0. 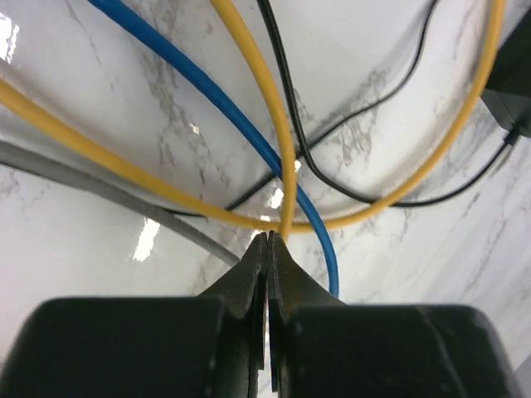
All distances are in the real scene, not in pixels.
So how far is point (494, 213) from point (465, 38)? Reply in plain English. Between point (494, 213) and point (465, 38), the distance is 17.1 centimeters.
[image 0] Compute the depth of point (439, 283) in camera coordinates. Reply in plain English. Point (439, 283) is at a depth of 29.8 centimeters.
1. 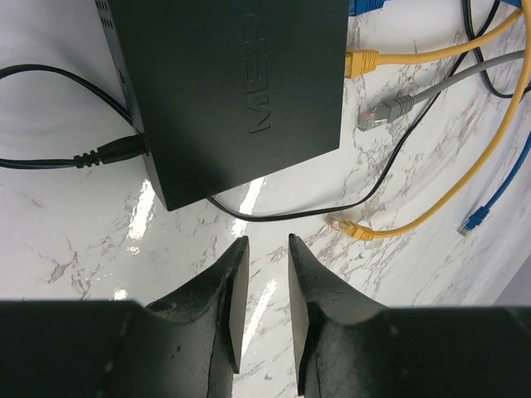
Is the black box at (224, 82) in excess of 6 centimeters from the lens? yes
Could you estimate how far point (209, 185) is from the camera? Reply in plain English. From where the picture was taken, point (209, 185) is about 14.7 centimeters away.
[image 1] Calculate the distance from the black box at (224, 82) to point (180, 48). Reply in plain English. Going straight from the black box at (224, 82) to point (180, 48) covers 2.1 centimeters.
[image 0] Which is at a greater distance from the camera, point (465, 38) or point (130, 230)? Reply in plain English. Depth comparison of point (465, 38) and point (130, 230): the farther is point (465, 38).
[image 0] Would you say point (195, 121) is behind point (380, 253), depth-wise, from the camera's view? no
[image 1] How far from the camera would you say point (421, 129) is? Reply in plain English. Point (421, 129) sits 26.1 centimeters from the camera.
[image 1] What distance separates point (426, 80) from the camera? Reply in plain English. Point (426, 80) appears at a camera distance of 23.6 centimeters.
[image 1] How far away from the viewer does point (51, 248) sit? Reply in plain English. Looking through the camera, point (51, 248) is about 15.0 centimeters away.
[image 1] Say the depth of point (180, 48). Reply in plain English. From the lens, point (180, 48) is about 11.3 centimeters away.
